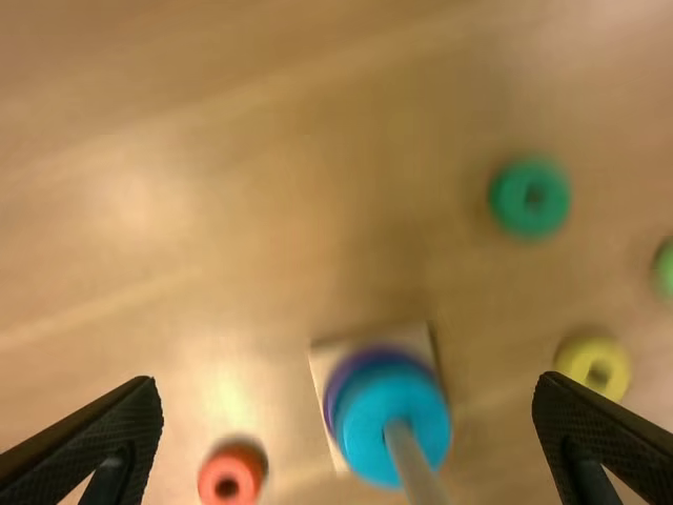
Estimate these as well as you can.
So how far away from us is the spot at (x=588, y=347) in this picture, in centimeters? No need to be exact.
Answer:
Its depth is about 24 centimeters.
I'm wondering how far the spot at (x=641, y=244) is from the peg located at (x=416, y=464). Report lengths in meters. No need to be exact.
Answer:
roughly 0.20 meters
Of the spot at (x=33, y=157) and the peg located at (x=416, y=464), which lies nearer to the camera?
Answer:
It's the peg located at (x=416, y=464).
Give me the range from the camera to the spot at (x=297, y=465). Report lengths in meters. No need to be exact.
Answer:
0.25 meters or so.
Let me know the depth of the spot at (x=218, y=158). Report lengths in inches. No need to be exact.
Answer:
Roughly 9 inches.
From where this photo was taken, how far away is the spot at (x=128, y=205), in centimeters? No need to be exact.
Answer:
Its depth is about 24 centimeters.
